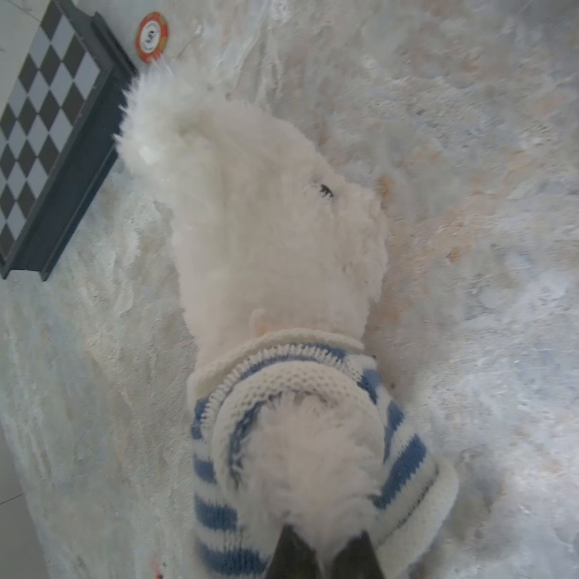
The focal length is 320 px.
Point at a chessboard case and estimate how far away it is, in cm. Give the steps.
Pixel: (50, 155)
Edge pixels: (0, 273), (106, 25)
Size in pixels = √((106 − 0)² + (273 − 25)²) = 270 px
Real size ≈ 26.4 cm
Depth = focal length × real size ÷ size in pixels = 320 × 26.4 ÷ 270 = 31.3 cm
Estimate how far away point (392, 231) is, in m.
0.21
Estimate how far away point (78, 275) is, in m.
0.36
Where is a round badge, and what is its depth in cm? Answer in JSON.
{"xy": [153, 27], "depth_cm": 29.6}
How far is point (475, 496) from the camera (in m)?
0.20
